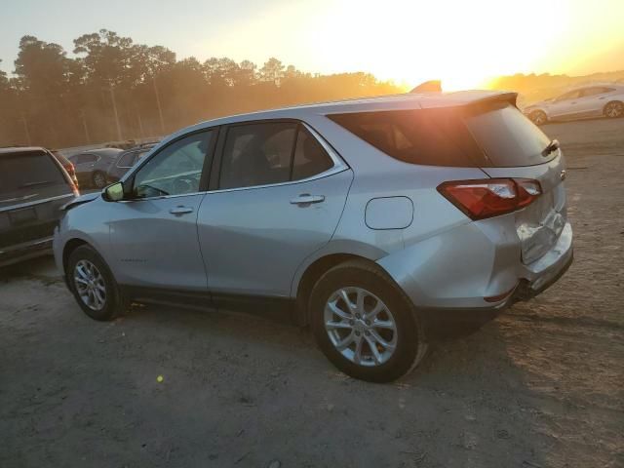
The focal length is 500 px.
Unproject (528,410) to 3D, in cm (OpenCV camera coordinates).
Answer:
(117, 96, 271)

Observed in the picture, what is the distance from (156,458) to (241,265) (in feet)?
4.26

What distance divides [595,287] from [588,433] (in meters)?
2.03

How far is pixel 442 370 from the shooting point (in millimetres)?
3209

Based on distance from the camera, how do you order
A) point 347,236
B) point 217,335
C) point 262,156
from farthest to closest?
point 217,335
point 262,156
point 347,236

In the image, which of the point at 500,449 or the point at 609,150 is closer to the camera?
the point at 500,449

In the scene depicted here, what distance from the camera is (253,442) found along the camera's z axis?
107 inches

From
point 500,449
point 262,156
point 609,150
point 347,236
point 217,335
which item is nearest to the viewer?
point 500,449

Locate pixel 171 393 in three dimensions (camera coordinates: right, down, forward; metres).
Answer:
(-0.93, 1.05, 3.29)

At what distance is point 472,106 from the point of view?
2908mm

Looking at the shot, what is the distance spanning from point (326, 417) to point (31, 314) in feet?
12.2

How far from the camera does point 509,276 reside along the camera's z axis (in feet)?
8.79

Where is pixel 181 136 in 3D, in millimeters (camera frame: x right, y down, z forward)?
(-1025, -764, 3939)

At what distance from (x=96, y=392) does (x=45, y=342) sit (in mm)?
1281

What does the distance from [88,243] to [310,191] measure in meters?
2.54

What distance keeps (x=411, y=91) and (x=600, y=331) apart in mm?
2204

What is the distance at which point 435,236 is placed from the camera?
8.68 ft

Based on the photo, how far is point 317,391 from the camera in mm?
3127

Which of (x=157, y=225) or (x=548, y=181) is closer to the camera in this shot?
(x=548, y=181)

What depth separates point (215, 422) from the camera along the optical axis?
2920mm

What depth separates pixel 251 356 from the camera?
12.1ft

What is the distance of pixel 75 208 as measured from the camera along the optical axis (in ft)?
15.6

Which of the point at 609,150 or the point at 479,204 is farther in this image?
the point at 609,150
